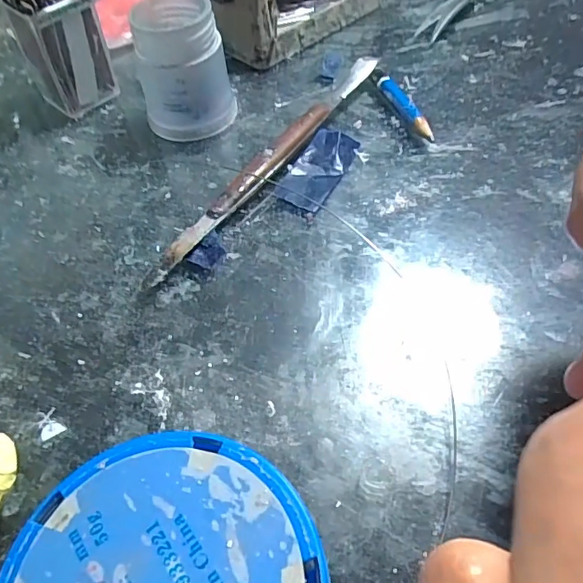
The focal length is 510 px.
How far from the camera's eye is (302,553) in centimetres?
11.9

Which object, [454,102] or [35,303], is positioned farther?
[454,102]

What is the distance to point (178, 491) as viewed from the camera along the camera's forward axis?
132 mm

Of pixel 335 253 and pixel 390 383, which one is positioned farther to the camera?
pixel 335 253

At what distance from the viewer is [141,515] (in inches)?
5.05

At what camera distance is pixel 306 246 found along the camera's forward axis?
207 mm

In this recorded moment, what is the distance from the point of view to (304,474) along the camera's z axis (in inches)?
5.86

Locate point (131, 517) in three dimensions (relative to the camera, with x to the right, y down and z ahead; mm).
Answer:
(-41, 58, 128)

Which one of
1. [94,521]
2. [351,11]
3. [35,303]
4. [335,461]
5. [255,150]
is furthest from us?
[351,11]

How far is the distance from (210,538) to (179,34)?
193 millimetres

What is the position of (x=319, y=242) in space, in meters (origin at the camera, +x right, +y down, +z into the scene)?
(0.011, -0.020, 0.207)

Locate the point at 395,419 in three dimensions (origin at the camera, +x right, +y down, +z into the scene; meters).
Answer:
(0.032, 0.040, 0.159)

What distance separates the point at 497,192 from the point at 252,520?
16.6 cm

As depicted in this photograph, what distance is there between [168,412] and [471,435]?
0.309 feet

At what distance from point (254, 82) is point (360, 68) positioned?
56mm

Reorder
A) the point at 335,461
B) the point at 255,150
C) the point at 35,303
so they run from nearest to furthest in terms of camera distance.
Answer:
the point at 335,461
the point at 35,303
the point at 255,150

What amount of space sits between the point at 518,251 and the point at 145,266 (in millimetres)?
144

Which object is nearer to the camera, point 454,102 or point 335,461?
point 335,461

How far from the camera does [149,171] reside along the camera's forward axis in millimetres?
239

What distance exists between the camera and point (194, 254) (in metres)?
0.20

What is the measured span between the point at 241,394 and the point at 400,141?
14.5 centimetres

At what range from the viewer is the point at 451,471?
5.84 inches

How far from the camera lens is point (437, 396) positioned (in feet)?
0.54
